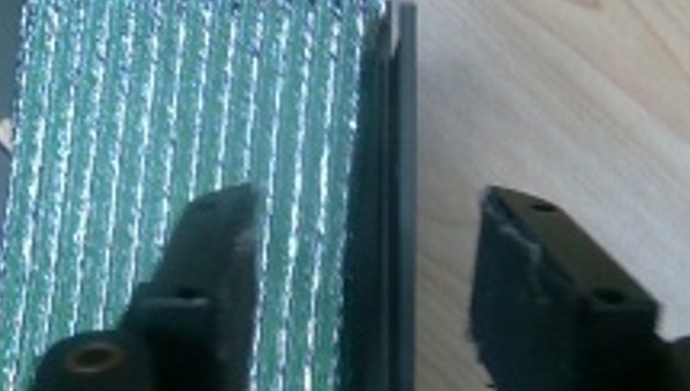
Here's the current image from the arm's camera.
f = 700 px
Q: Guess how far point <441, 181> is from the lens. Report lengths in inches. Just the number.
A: 7.2
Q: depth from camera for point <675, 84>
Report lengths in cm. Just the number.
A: 18.9
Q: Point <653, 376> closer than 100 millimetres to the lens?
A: Yes
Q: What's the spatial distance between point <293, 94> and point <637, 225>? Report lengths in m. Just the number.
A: 0.098
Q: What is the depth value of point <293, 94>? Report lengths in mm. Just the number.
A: 144
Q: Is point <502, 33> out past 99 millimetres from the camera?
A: Yes
